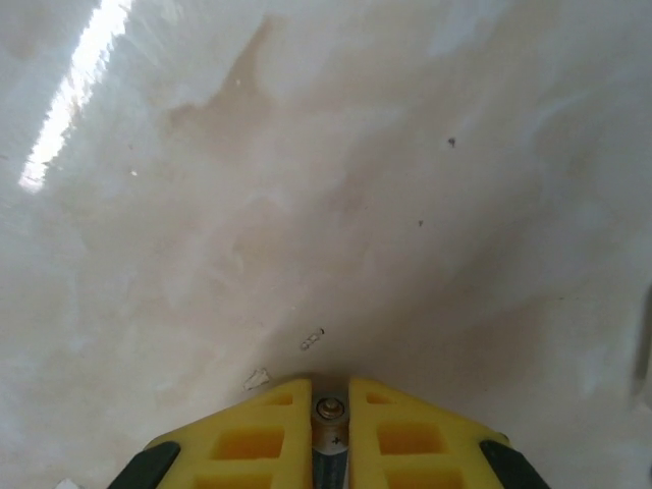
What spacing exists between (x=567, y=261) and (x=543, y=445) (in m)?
0.05

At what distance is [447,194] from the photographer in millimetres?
78

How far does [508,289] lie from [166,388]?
8.0 cm

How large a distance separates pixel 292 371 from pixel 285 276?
0.079 feet

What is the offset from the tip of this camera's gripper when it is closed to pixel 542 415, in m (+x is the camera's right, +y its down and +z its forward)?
(0.054, 0.007, 0.007)

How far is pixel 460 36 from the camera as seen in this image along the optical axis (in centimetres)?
6.7

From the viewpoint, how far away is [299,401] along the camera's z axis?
78mm

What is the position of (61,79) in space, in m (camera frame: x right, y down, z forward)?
(-0.045, -0.029, 0.067)

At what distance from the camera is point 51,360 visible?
87 mm

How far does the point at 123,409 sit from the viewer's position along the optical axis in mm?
93

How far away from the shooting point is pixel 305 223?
0.08 metres

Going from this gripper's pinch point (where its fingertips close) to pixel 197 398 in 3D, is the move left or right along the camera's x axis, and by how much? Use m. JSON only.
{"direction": "left", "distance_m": 0.031}

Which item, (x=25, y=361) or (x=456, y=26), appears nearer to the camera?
(x=456, y=26)

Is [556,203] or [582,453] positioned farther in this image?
[582,453]

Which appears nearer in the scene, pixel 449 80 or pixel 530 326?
pixel 449 80

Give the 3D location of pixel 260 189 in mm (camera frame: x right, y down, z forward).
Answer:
(-12, -11, 76)

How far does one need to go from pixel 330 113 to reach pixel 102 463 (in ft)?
0.33

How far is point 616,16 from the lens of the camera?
0.07m

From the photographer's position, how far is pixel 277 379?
9.2cm

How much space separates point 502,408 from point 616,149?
6.4 cm

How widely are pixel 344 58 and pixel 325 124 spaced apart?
1.1cm

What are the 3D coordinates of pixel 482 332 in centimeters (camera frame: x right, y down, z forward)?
(3.5, 1.9, 9.0)

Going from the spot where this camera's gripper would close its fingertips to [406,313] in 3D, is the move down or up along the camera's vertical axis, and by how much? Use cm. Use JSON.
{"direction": "up", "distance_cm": 2.1}

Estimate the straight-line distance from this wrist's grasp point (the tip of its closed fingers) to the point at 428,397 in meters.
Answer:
0.02

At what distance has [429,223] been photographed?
80mm
